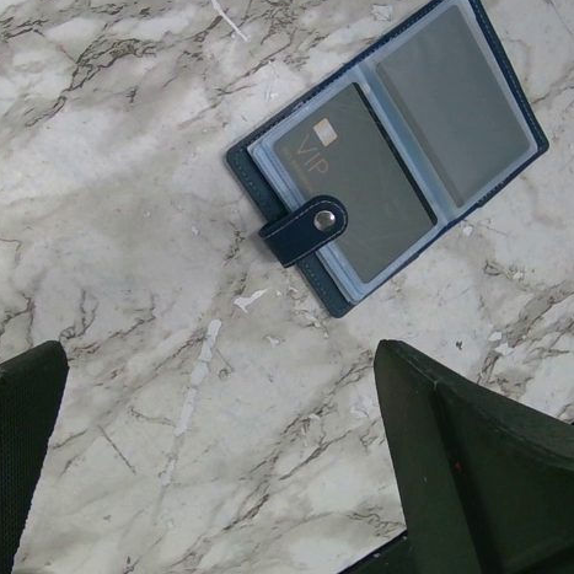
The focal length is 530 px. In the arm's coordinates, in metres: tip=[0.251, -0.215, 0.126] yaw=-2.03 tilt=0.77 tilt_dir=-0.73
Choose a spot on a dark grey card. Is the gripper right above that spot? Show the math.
Dark grey card: pixel (337, 153)
Going straight down, the gripper lands at: (167, 292)
Offset right in the image ≈ 0.081 m
Offset up in the image ≈ 0.068 m
Image right, in the arm's axes = (cos(yaw), sin(yaw)) = (cos(-2.03), sin(-2.03)) = (-0.443, -0.896)
Image up, in the arm's axes = (-sin(yaw), cos(yaw)) = (0.896, -0.443)
Move = offset right × image right + offset up × image up = 0.081 × (-0.443, -0.896) + 0.068 × (0.896, -0.443) = (0.025, -0.103) m
Target = tip + move = (0.251, -0.215) + (0.025, -0.103) = (0.276, -0.318) m
Distance to move = √(0.025² + (-0.103)²) = 0.106 m
Lined up (within 0.02 m)? 0.106 ≥ 0.02, so no
